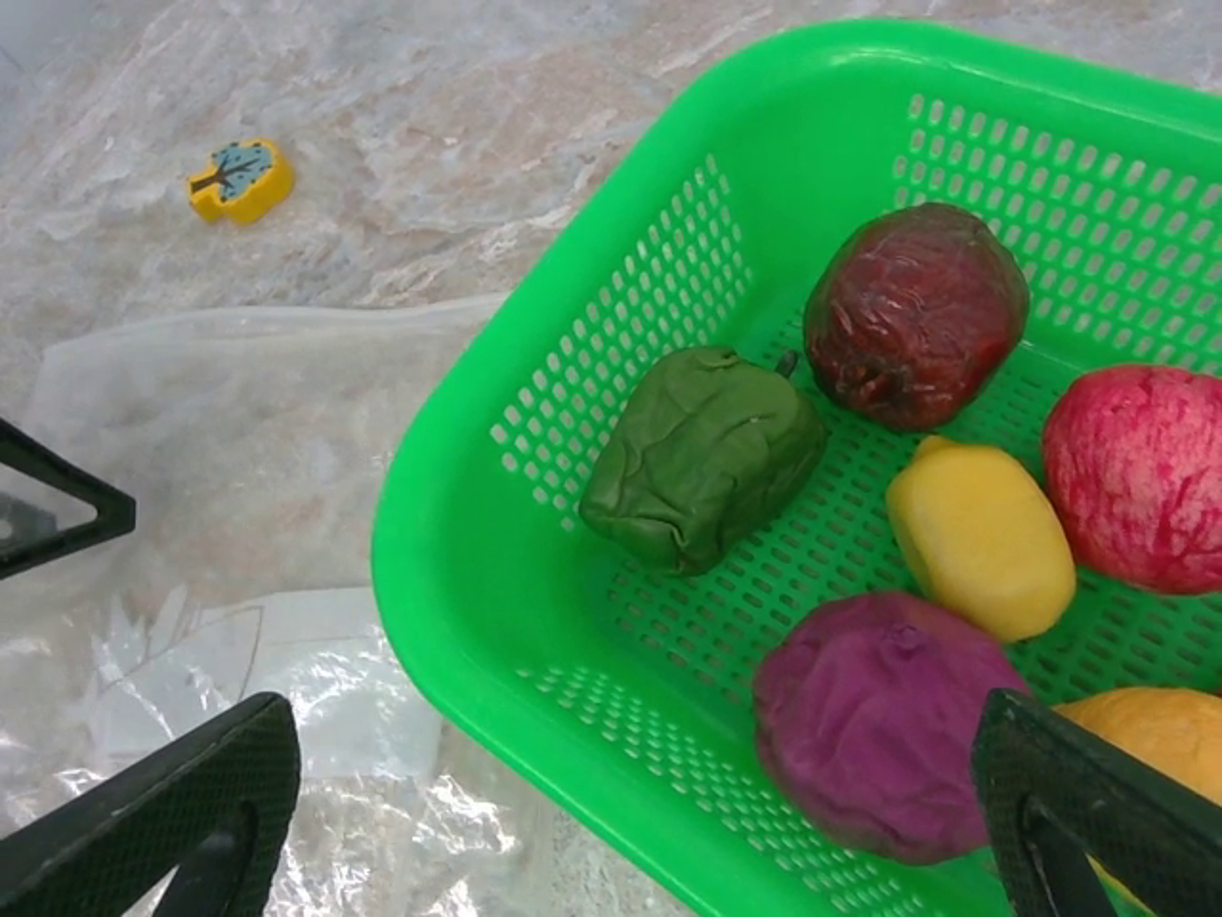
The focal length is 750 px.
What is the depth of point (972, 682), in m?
0.197
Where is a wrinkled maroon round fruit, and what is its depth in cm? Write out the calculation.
Pixel: (919, 312)
Opposite edges: (840, 405), (986, 226)
Apparent span = √((986 − 840)² + (405 − 226)²) = 231 px
Physical span ≈ 7.5 cm
Depth = focal length × physical span ÷ apparent span = 750 × 7.5 ÷ 231 = 24.4 cm
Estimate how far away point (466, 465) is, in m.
0.225
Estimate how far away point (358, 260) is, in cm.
38.5
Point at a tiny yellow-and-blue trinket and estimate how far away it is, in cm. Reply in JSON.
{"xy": [239, 176], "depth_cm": 40.5}
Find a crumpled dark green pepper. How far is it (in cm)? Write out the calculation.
Pixel: (703, 457)
Opposite edges: (641, 560), (762, 367)
Apparent span = √((762 − 641)² + (560 − 367)²) = 228 px
Physical span ≈ 7.4 cm
Depth = focal length × physical span ÷ apparent span = 750 × 7.4 ÷ 228 = 24.3 cm
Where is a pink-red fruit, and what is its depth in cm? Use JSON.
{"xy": [1142, 476], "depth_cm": 20.8}
